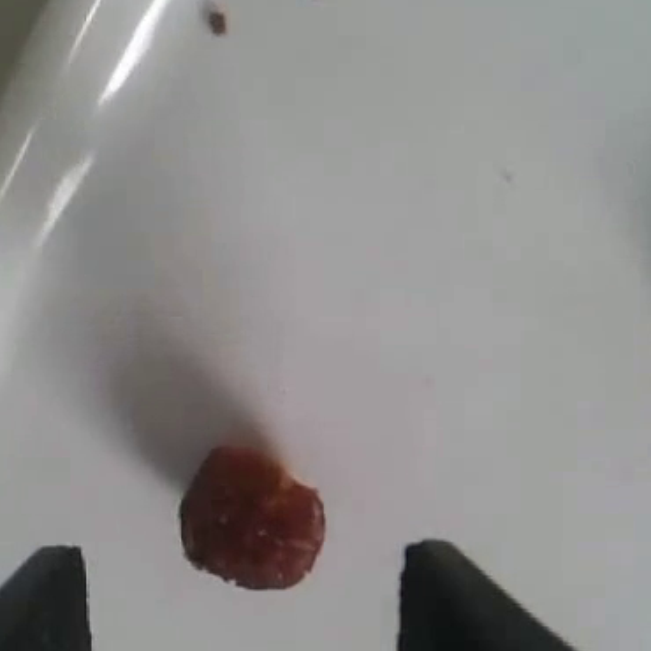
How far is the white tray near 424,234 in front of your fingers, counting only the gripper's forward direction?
3.8 cm
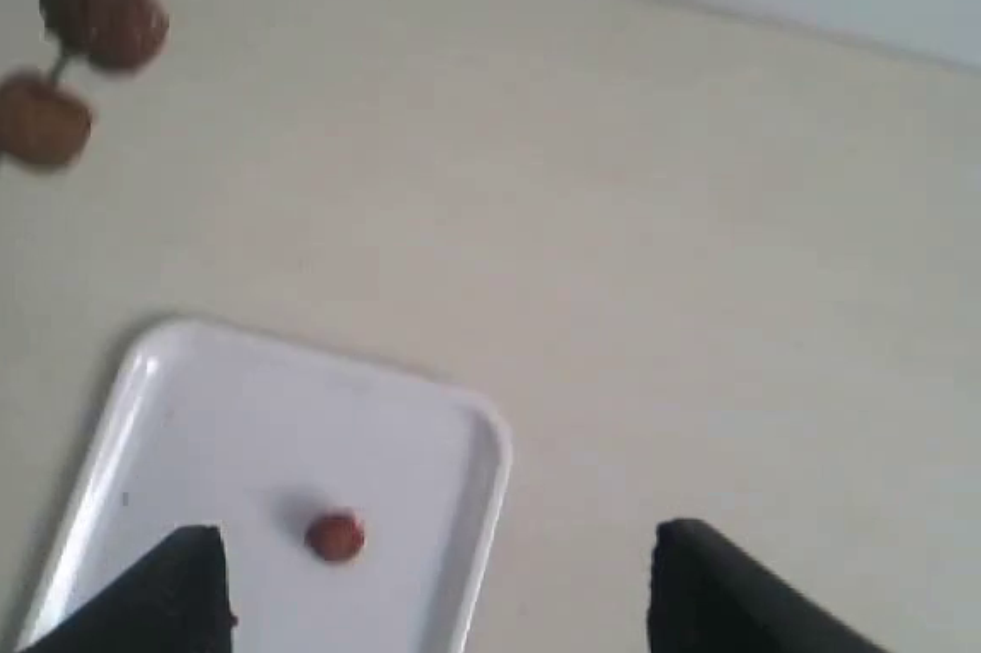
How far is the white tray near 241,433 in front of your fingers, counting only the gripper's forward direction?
26.8 cm
